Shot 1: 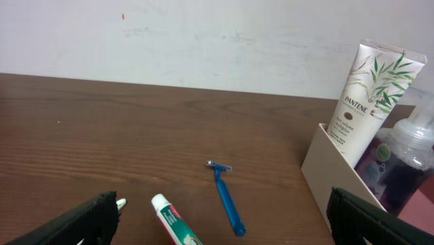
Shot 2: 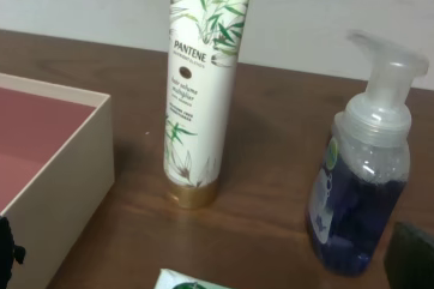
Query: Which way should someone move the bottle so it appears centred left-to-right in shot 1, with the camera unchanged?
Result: Left
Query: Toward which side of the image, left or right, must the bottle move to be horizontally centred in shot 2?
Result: Left
